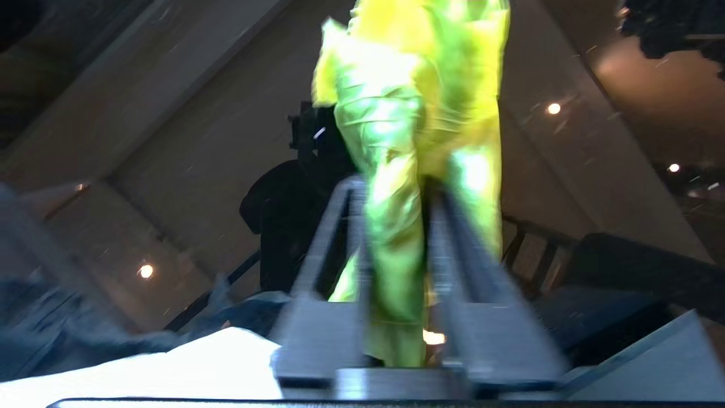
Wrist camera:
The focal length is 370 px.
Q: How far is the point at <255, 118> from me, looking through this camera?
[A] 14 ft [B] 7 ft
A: [B] 7 ft
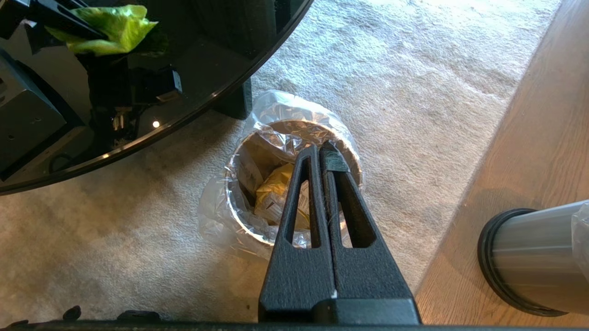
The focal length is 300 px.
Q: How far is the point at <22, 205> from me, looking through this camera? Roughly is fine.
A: 2 ft
